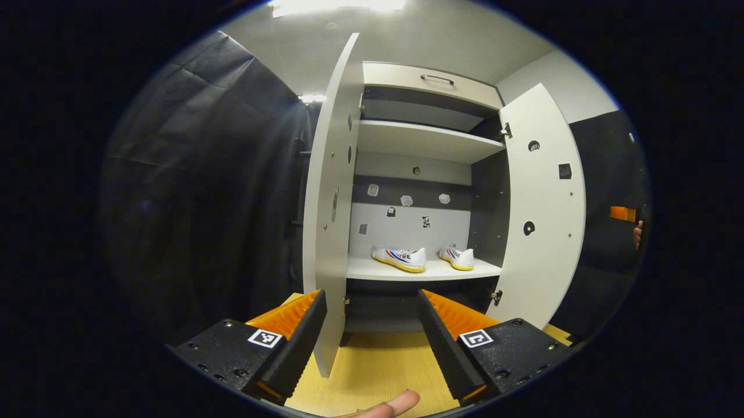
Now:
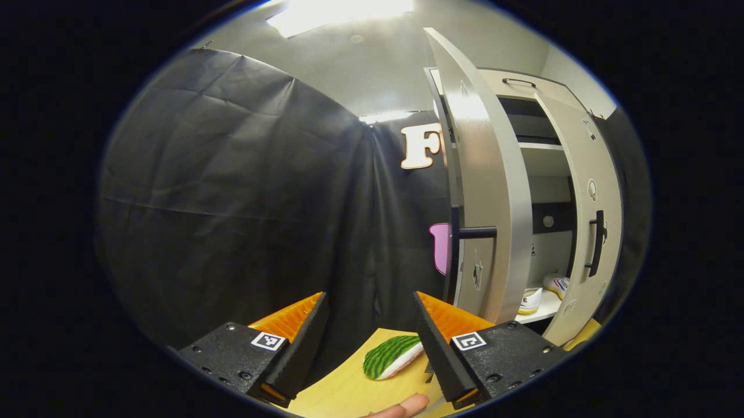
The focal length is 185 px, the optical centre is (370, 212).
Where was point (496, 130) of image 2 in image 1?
[320, 99]
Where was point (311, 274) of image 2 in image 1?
[229, 229]
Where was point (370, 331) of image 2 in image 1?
[287, 296]
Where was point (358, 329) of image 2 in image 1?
[276, 293]
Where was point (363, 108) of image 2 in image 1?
[304, 86]
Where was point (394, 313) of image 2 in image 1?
hidden
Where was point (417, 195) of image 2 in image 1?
hidden
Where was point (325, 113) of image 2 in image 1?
[267, 89]
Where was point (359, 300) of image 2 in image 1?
[274, 263]
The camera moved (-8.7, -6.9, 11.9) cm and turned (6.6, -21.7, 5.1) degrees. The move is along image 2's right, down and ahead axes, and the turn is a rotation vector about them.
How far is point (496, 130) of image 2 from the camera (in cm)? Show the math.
Same point in image 1: (320, 99)
Lens distortion: too large to triangulate
Estimated depth ≈ 9.5 cm
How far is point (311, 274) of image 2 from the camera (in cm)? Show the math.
Same point in image 1: (229, 229)
Lens distortion: too large to triangulate
Estimated depth ≈ 66.3 cm
